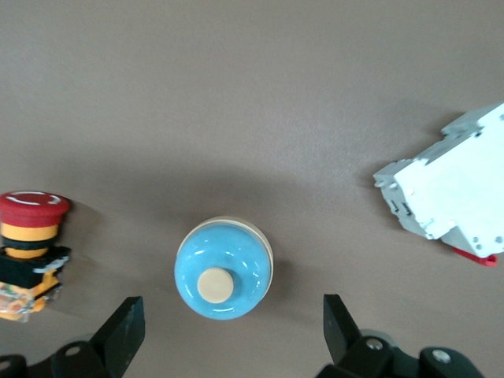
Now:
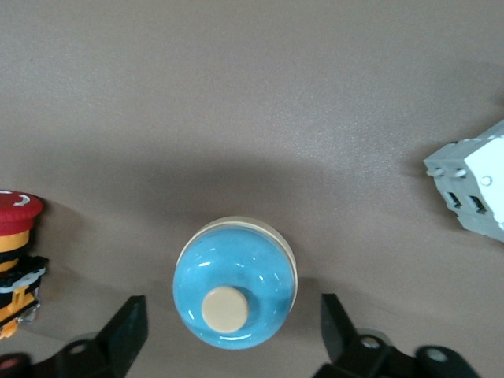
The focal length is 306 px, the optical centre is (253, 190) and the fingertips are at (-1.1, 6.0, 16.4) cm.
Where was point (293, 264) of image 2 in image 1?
[269, 254]
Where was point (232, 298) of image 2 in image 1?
[221, 277]
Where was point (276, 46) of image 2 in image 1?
[260, 83]
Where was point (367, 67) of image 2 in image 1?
[330, 101]
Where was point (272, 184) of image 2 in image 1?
[255, 191]
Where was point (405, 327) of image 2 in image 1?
[360, 307]
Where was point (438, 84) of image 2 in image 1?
[384, 116]
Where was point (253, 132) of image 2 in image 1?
[240, 150]
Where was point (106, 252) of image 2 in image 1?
[119, 244]
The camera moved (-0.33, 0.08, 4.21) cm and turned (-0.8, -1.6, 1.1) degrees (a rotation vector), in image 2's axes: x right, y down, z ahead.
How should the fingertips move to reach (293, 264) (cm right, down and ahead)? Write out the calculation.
In image 1: (269, 254)
Lens distortion: small
With the camera's turn undone = (269, 254) rotated by (0.8, 1.6, -1.1) degrees = (279, 249)
Parallax in y = 249 - 264 = -15 px
Pixels from centre = 249 - 190 = 59 px
Depth = (focal length × move down - pixels from centre × move ahead) / parallax = (306 × 0.08 - 59 × 4.21) / (-15) = (24.48 - 248.39) / (-15) = -223.91 / (-15) = 14.9 cm
Right of the camera = (x - centre x) × depth / focal length = (293 - 253) × 14.9 / 306 = 1.9 cm
Down from the camera = (y - centre y) × depth / focal length = (264 - 190) × 14.9 / 306 = 3.6 cm
From the fingertips = (right, down, depth) - fingertips = (1.9, 3.6, 14.9) - (-1.1, 6.0, 16.4) = (3.0, -2.4, -1.5) cm
Between the fingers? no
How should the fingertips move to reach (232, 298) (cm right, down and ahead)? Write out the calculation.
In image 1: (221, 277)
Lens distortion: small
With the camera's turn undone = (221, 277) rotated by (0.8, 1.6, -1.1) degrees = (231, 273)
Parallax in y = 273 - 298 = -25 px
Pixels from centre = 273 - 190 = 83 px
Depth = (focal length × move down - pixels from centre × move ahead) / parallax = (306 × 0.08 - 83 × 4.21) / (-25) = (24.48 - 349.43) / (-25) = -324.95 / (-25) = 13.0 cm
Right of the camera = (x - centre x) × depth / focal length = (232 - 253) × 13.0 / 306 = -0.9 cm
Down from the camera = (y - centre y) × depth / focal length = (298 - 190) × 13.0 / 306 = 4.6 cm
From the fingertips = (right, down, depth) - fingertips = (-0.9, 4.6, 13.0) - (-1.1, 6.0, 16.4) = (0.2, -1.4, -3.4) cm
Between the fingers? maybe
